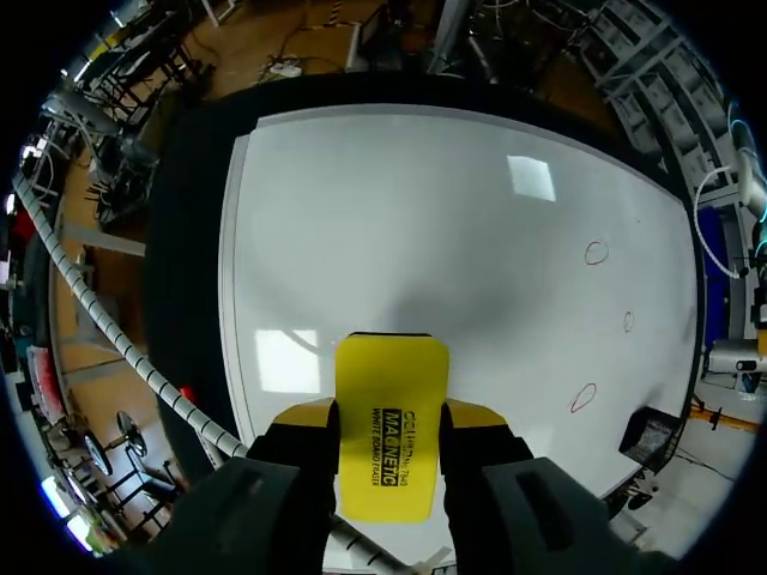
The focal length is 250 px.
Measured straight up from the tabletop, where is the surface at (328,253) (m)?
0.000
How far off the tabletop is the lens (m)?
0.197
